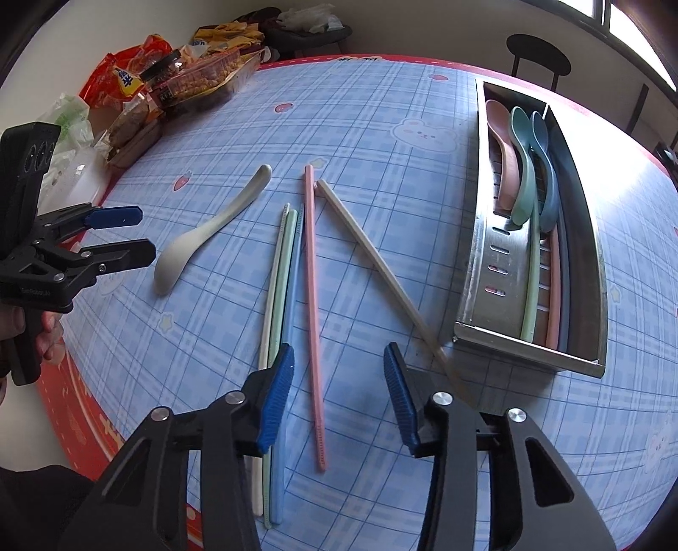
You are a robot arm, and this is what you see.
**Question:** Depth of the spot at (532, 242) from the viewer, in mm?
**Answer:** 148 mm, roughly.

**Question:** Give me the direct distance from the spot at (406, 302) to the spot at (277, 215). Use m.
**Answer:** 0.122 m or so.

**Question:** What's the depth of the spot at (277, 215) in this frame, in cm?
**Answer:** That's 20.1 cm.

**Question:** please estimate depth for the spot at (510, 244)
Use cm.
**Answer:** 15.4 cm.

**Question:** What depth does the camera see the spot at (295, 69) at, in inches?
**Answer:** It's 13.8 in away.

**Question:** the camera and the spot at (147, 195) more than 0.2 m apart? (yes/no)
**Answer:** Yes

